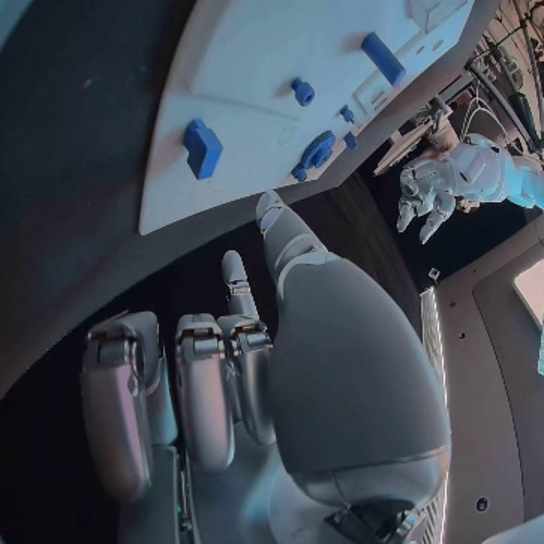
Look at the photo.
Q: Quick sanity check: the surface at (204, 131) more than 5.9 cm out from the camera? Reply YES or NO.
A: YES
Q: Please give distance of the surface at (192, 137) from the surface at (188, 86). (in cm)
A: approx. 3.2 cm
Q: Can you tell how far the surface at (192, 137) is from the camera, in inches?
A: approx. 4.3 in
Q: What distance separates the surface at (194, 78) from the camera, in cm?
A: approx. 7.6 cm
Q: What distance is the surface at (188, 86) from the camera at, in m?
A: approx. 0.079 m
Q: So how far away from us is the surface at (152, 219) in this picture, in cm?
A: approx. 15.5 cm
